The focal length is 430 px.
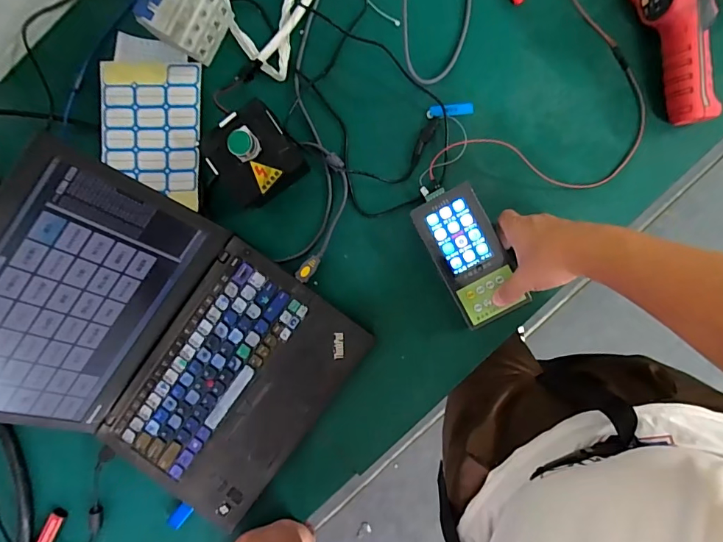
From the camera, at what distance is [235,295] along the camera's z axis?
1.709ft

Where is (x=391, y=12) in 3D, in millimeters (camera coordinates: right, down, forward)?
(37, -306, 517)

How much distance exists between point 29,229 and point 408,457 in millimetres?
1198

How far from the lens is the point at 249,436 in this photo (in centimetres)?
52.7

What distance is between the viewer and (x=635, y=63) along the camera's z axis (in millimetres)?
477

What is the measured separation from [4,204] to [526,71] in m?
0.544

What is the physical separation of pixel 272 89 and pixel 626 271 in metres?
0.433

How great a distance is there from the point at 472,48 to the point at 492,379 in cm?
45.5

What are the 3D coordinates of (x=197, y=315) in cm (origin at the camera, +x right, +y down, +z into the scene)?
(-19.2, 5.3, 52.5)

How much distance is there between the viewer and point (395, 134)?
521 millimetres

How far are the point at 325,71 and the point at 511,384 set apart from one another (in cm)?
47.7

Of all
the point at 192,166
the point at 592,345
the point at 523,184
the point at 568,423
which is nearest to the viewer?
the point at 568,423

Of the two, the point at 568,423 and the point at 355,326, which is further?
the point at 355,326

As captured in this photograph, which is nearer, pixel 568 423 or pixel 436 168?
pixel 568 423

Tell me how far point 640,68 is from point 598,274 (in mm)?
289

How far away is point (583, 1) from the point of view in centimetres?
48.8

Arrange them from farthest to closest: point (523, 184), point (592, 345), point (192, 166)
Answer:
1. point (592, 345)
2. point (192, 166)
3. point (523, 184)

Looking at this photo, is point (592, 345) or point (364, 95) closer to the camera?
point (364, 95)

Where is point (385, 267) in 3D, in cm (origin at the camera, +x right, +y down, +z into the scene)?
(3.1, -0.5, 52.6)

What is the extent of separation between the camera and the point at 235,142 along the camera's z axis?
46.1 cm

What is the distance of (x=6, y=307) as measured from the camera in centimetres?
44.3

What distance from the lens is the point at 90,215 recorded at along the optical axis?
444 mm

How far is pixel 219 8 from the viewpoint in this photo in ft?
1.685
